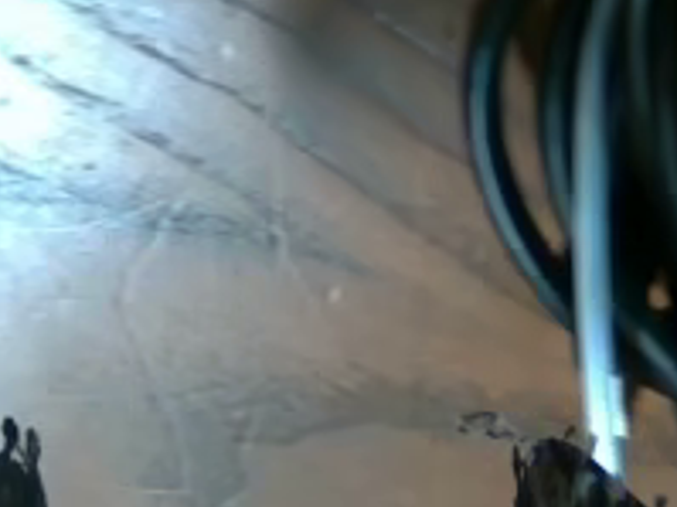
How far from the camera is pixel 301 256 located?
0.149 m

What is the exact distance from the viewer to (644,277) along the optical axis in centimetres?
13.9

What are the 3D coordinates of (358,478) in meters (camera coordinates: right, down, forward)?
(0.003, 0.033, 0.171)

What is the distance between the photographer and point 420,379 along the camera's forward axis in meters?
0.160

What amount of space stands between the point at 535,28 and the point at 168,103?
0.046 meters

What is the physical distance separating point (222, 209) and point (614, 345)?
53 millimetres

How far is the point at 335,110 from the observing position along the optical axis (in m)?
0.137

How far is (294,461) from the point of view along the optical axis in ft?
0.557

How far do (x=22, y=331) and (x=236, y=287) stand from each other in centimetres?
3.2

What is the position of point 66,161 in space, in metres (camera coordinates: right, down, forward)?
(-0.036, -0.012, 0.142)

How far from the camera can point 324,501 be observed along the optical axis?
17.4 cm

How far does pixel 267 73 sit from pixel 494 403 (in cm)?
6.0

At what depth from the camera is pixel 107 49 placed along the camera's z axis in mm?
133

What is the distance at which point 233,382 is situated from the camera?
0.162 metres

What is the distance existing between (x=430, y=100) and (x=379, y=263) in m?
0.025

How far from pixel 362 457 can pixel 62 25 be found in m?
0.078

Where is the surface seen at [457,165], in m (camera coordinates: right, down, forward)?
(0.015, -0.011, 0.141)

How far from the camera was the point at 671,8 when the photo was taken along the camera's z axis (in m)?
0.121
